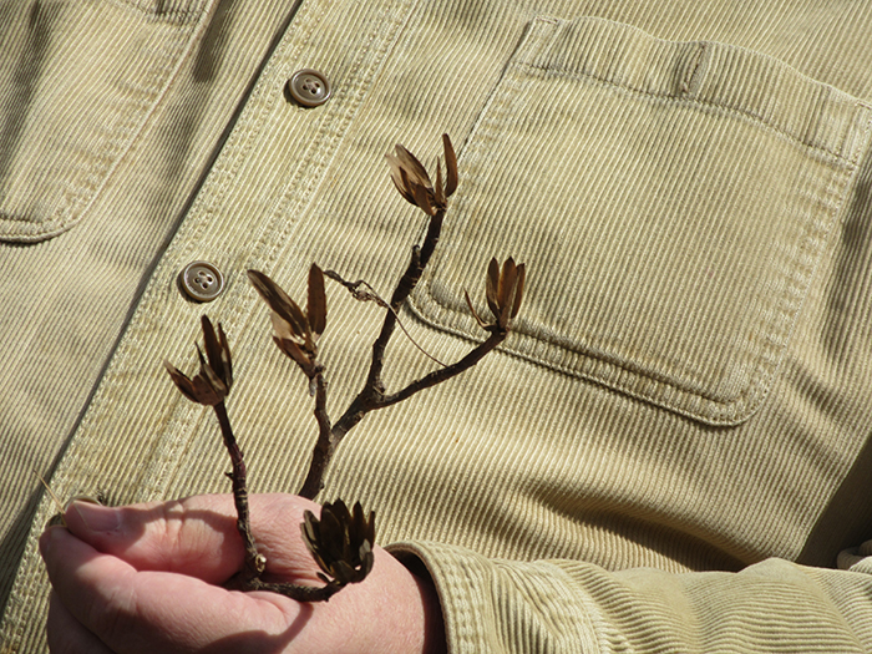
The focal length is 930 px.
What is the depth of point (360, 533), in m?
0.292
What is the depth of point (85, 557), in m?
0.349
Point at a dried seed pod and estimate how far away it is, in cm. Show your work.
Position in the image: (294, 319)
Edge pixels: (258, 270), (314, 375)
Size in the image = sqrt((314 - 258)^2 + (375 - 270)^2) = 119 px
Actual size ≈ 3.9 cm
Depth = focal length * actual size / size in the image = 930 * 3.9 / 119 = 30.5 cm
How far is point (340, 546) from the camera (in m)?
0.295
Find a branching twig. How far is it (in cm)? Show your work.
Position in the image: (300, 344)
Edge pixels: (244, 587), (450, 142)
Size in the image = sqrt((450 - 244)^2 + (587 - 142)^2) = 490 px
Actual size ≈ 16.2 cm
Depth = focal length * actual size / size in the image = 930 * 16.2 / 490 = 30.7 cm
